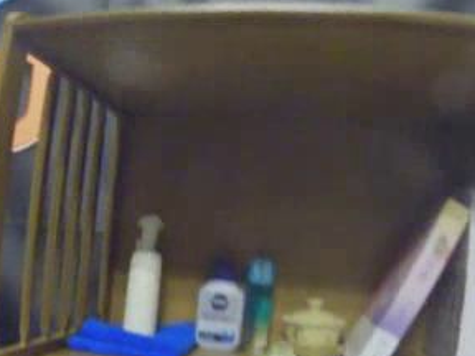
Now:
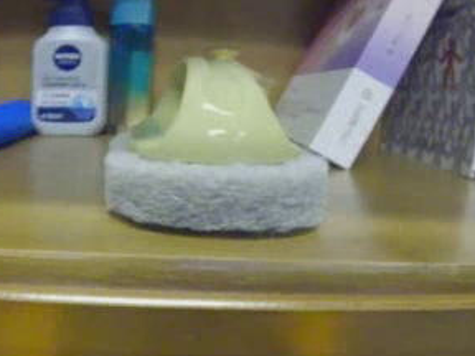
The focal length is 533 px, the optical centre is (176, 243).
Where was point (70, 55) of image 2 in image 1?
[221, 300]
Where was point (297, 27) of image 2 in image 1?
[366, 279]
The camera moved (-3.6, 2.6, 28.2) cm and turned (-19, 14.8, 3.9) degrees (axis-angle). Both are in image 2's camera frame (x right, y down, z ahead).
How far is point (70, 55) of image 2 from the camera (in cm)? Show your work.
In image 1: (221, 300)
Lens distortion: too large to triangulate
Estimated depth ≈ 39.5 cm
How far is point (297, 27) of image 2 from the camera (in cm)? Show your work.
In image 1: (366, 279)
Lens distortion: too large to triangulate
Estimated depth ≈ 43.4 cm
